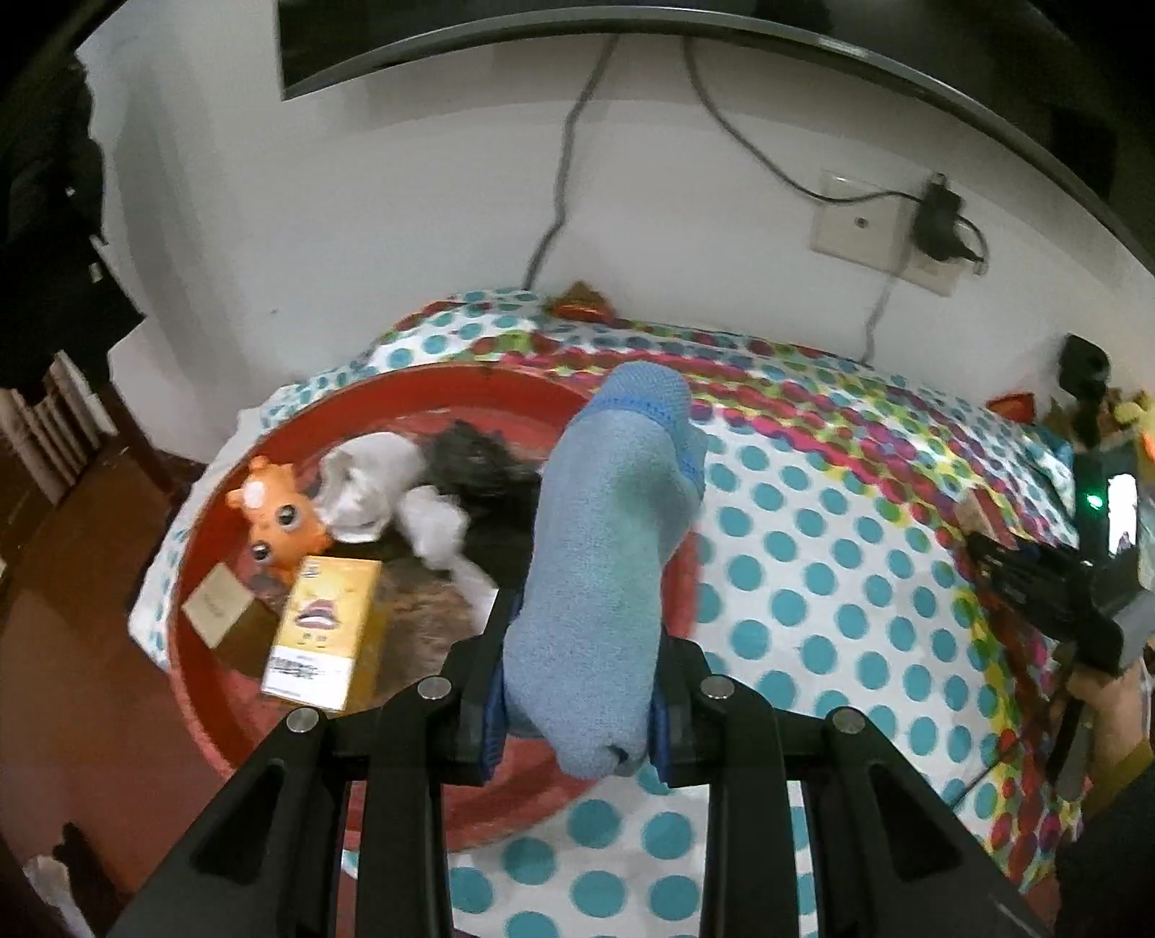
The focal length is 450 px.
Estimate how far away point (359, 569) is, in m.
0.21
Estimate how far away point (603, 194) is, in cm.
35.9
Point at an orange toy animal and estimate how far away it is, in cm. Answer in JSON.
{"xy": [286, 529], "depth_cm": 21.8}
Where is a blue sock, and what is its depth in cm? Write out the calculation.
Location: (623, 483)
Edges: (533, 552), (659, 580)
Size in pixels = sqrt((659 - 533)**2 + (580 - 552)**2) = 129 px
Physical size ~ 2.5 cm
Distance from the camera = focal length * physical size / size in pixels = 450 * 2.5 / 129 = 8.7 cm
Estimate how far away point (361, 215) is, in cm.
41.3
